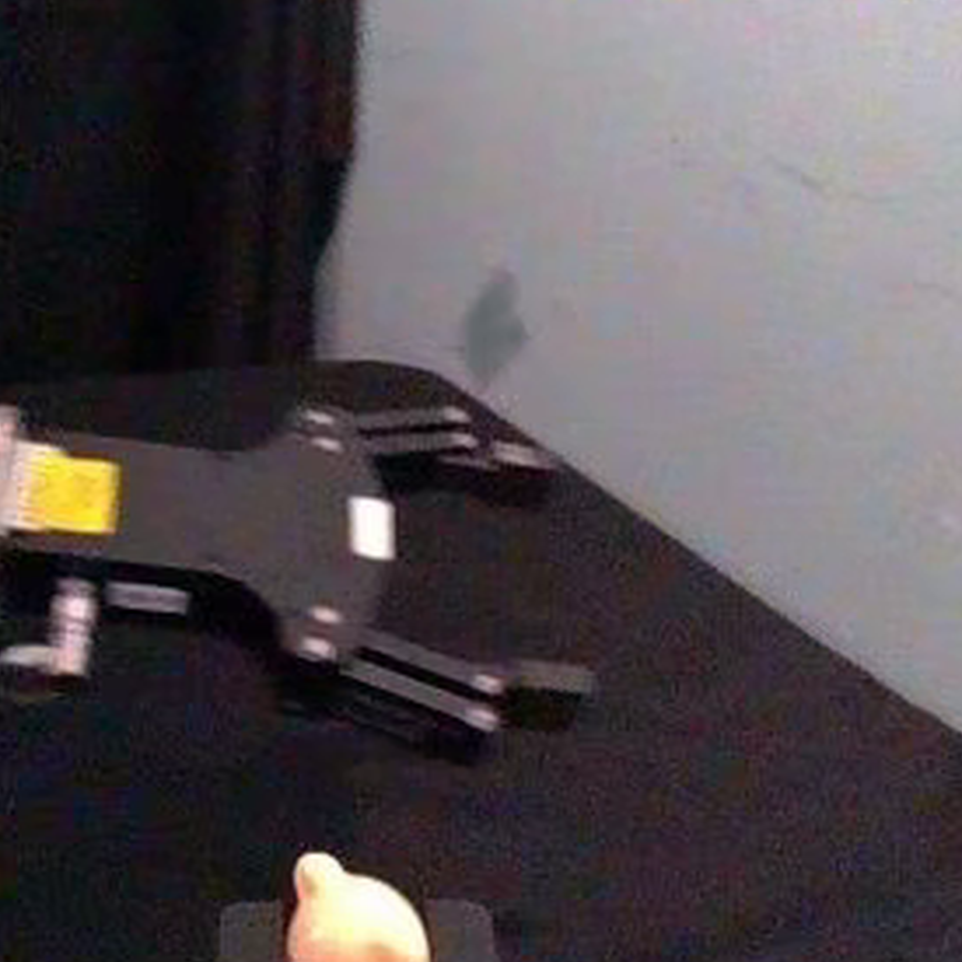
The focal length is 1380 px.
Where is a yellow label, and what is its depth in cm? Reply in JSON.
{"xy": [68, 491], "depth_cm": 34.7}
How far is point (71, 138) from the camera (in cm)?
92.7
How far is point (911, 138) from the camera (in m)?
0.525
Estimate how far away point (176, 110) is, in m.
0.948
